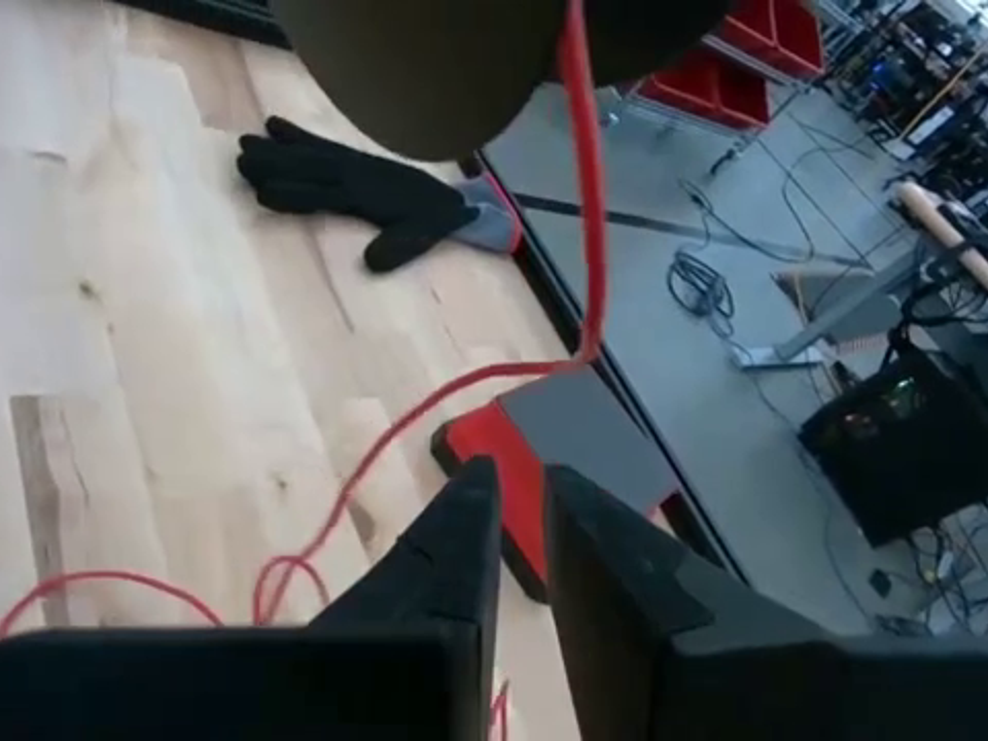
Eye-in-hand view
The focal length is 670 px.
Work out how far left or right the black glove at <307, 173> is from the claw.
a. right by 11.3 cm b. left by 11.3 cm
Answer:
b.
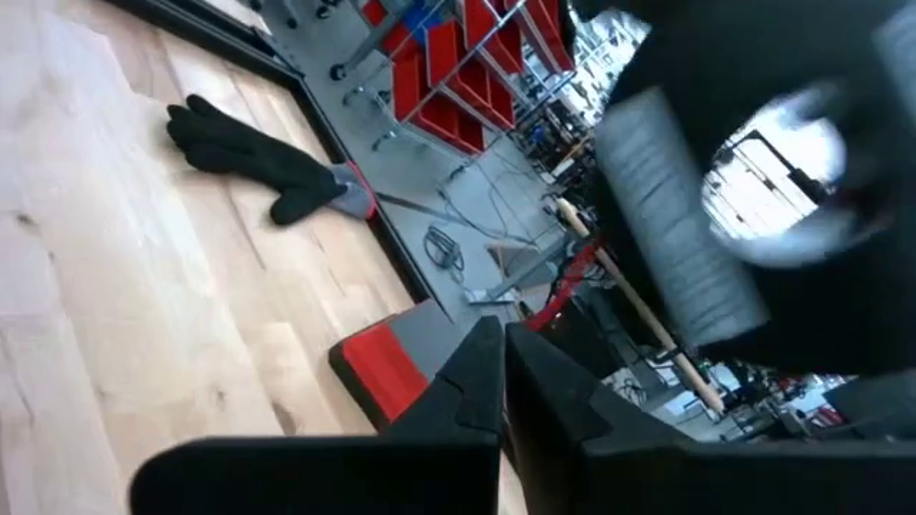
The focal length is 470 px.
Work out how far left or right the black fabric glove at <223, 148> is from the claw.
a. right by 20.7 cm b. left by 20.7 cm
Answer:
b.
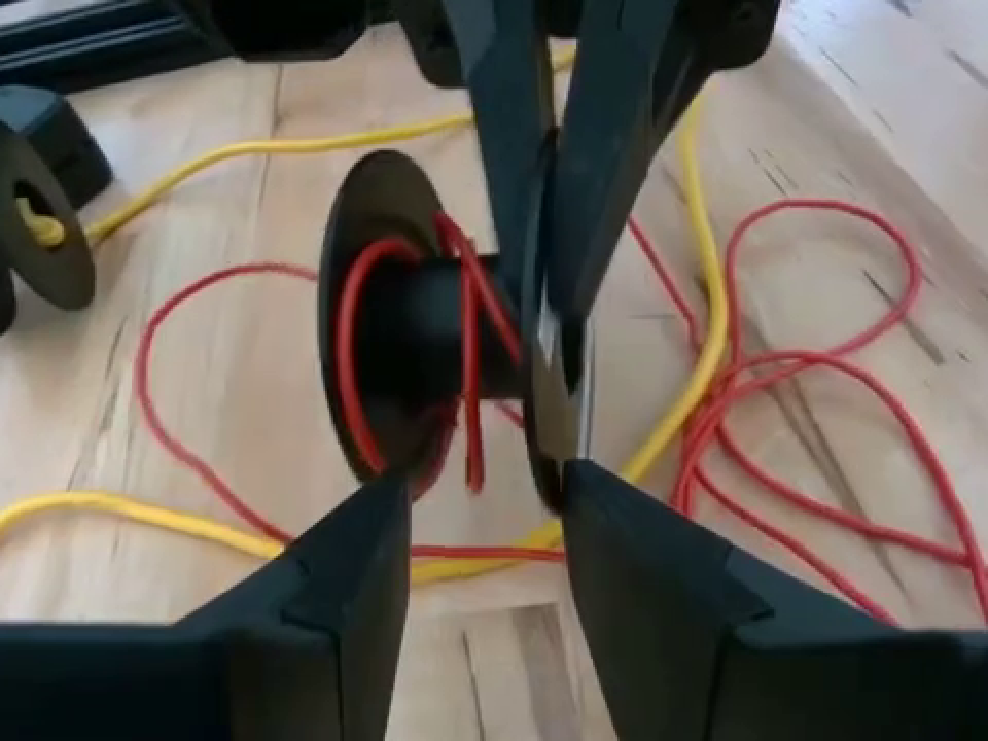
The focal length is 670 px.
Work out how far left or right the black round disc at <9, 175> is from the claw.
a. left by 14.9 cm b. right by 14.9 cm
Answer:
a.
